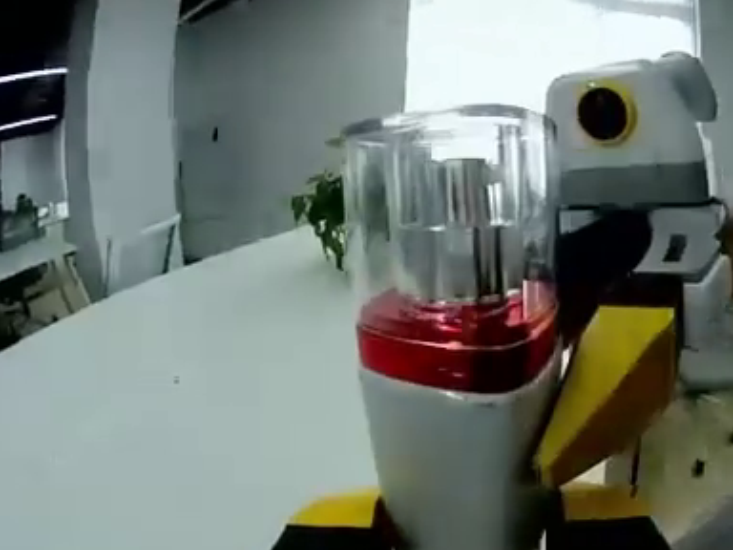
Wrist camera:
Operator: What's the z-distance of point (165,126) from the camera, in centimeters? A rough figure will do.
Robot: It's about 262 cm away.
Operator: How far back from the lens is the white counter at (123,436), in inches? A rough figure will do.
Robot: Close to 18 in.
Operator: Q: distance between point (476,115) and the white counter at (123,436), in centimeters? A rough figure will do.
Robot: Close to 58 cm.
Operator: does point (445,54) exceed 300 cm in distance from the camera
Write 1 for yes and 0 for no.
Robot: 0
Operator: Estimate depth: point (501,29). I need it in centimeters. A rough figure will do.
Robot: Estimated at 203 cm.
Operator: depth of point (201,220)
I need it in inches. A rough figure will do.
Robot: I'd estimate 141 in.
